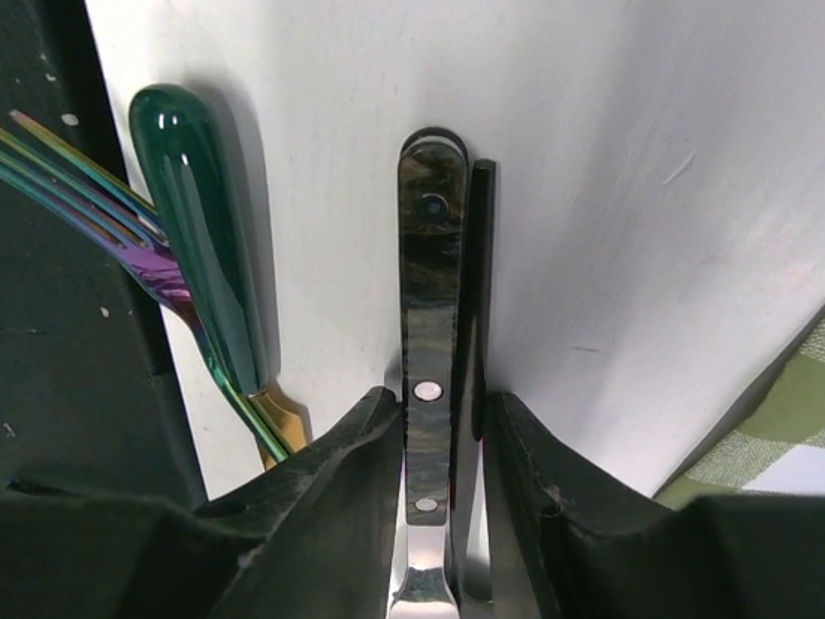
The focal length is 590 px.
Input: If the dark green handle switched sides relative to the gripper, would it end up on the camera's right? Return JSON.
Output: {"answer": "yes"}
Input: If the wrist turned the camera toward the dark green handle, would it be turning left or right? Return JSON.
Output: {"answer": "left"}
